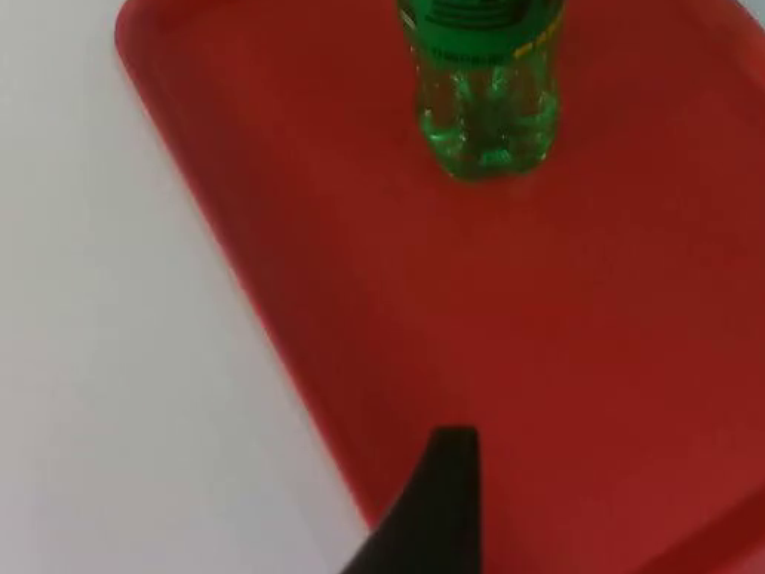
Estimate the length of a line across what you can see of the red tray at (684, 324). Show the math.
Physical span: about 26.0 cm
Opposite edges: (321, 428), (762, 33)
Span in pixels = sqrt((762 - 321)^2 + (428 - 33)^2) = 592 px
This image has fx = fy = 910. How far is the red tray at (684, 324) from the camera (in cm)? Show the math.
Depth = focal length * physical span / span in pixels = 910 * 26.0 / 592 = 40.0 cm
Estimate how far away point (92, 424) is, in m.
0.36
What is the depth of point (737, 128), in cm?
40.8
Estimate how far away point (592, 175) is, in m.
0.40
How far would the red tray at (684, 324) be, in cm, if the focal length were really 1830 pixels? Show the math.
Depth = focal length * physical span / span in pixels = 1830 * 26.0 / 592 = 80.4 cm
